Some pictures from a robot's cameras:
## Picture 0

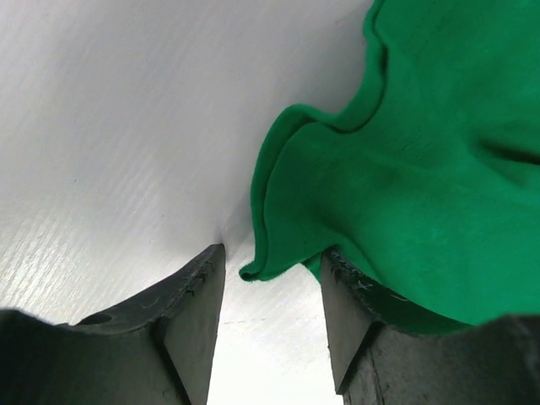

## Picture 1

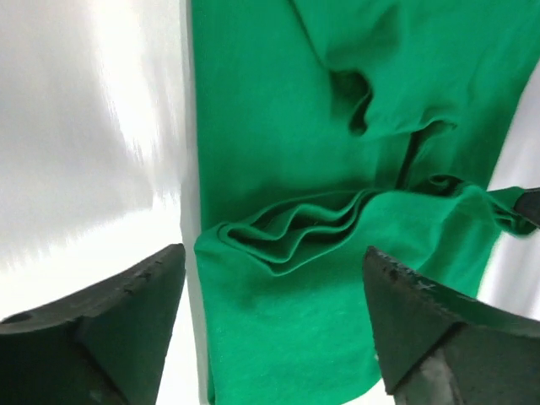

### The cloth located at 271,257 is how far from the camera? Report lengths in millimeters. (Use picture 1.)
179

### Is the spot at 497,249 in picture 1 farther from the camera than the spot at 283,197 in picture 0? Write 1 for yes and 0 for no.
1

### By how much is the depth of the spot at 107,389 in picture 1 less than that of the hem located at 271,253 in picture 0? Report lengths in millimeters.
65

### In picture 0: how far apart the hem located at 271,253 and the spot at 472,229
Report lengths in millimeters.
82

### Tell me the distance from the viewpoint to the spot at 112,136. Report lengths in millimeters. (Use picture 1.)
154

